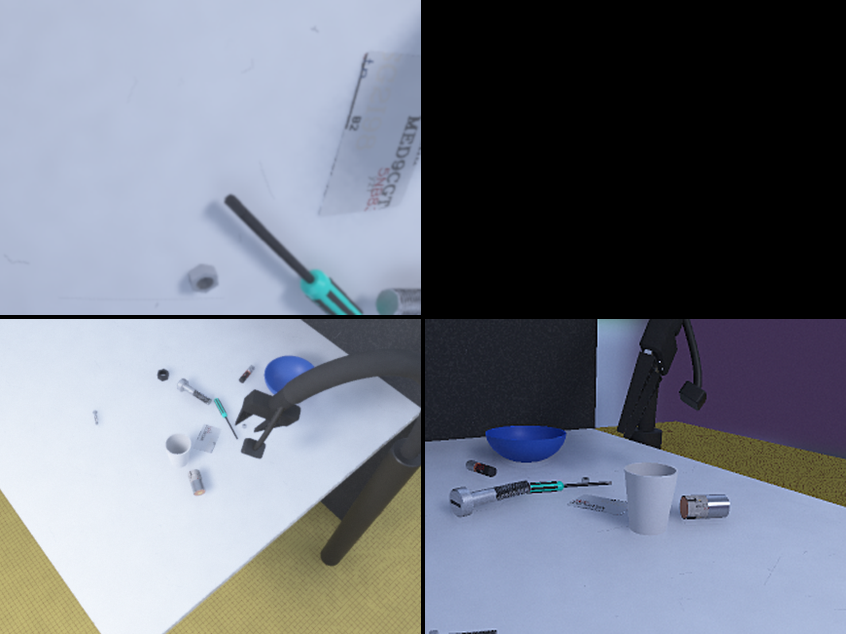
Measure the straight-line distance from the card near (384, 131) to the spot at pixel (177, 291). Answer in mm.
127 millimeters.

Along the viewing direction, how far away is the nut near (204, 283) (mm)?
209 millimeters.

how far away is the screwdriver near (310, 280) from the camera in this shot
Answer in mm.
220 millimeters.

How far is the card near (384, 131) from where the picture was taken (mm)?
194 millimeters.

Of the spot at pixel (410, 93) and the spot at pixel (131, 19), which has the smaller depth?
The spot at pixel (131, 19).

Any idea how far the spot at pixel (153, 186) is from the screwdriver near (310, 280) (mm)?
102 millimeters.

